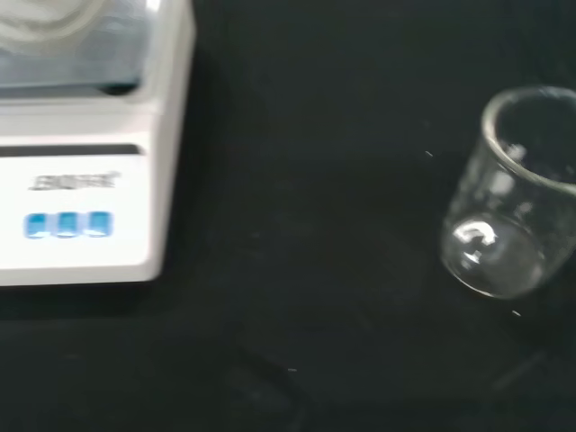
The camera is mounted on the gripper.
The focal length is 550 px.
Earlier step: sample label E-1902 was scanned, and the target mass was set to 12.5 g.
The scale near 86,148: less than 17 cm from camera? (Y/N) N
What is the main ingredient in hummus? Chickpeas
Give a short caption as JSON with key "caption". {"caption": "A digital scale and an empty beaker on a dark surface"}
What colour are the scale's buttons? The scale's buttons are blue.
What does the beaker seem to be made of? Clear glass
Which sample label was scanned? Label E-1902
